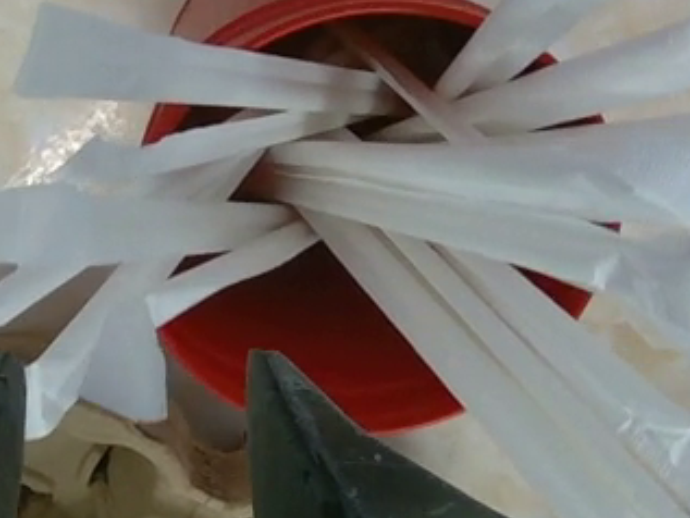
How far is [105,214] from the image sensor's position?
0.162 metres

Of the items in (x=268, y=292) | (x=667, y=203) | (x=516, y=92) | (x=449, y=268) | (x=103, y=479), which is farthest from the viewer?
(x=103, y=479)

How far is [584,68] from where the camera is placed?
187 millimetres

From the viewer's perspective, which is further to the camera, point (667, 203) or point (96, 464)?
point (96, 464)

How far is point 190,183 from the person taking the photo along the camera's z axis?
0.667 ft

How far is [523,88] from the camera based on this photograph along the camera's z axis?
205 mm

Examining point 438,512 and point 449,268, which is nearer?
point 438,512

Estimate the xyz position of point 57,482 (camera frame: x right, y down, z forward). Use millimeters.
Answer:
(-117, 92, 371)

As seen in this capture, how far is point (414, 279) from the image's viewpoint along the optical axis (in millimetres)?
238

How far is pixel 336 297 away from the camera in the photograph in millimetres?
274

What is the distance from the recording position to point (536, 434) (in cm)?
20.7

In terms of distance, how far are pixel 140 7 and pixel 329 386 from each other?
165 millimetres

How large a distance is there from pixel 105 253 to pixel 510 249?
75 mm

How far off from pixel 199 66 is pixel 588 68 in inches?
2.82

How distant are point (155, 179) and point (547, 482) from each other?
0.101 m

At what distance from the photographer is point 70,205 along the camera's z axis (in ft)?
0.504

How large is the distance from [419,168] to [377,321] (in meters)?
0.075

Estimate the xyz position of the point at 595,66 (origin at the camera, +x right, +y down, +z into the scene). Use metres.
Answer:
(0.044, -0.035, 0.183)

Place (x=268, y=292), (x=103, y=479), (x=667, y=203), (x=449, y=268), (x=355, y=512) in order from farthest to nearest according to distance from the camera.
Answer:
(x=103, y=479) > (x=268, y=292) > (x=449, y=268) > (x=667, y=203) > (x=355, y=512)

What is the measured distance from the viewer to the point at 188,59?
0.535 ft

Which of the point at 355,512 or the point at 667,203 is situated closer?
the point at 355,512

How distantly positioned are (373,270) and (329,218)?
22 mm

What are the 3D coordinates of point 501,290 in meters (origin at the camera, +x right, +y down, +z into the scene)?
(0.032, 0.007, 0.215)
